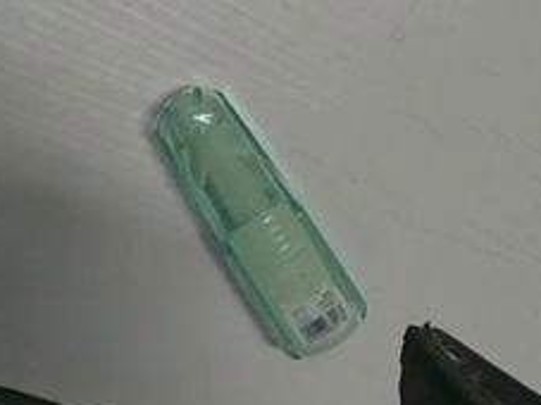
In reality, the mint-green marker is 24 mm wide.
